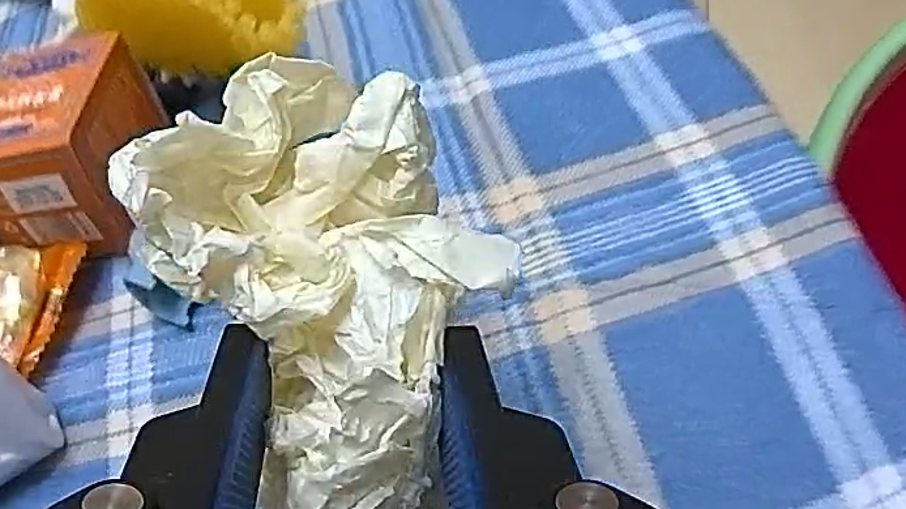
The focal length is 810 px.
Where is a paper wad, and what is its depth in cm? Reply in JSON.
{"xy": [338, 281], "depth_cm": 10.9}
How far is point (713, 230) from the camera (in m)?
0.18
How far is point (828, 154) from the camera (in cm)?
22.7
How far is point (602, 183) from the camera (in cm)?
19.5
